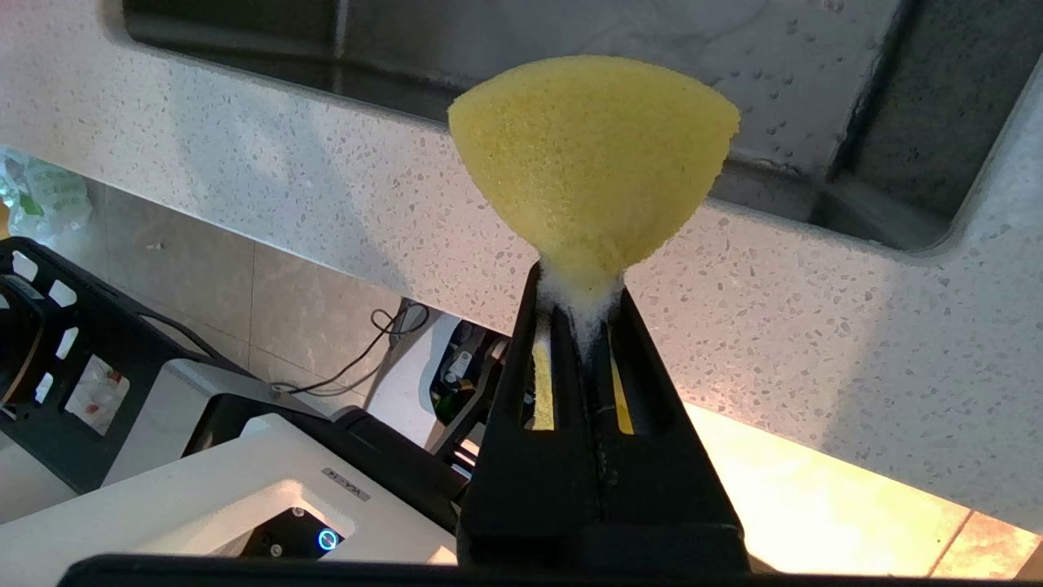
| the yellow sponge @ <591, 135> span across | 0.042 meters |
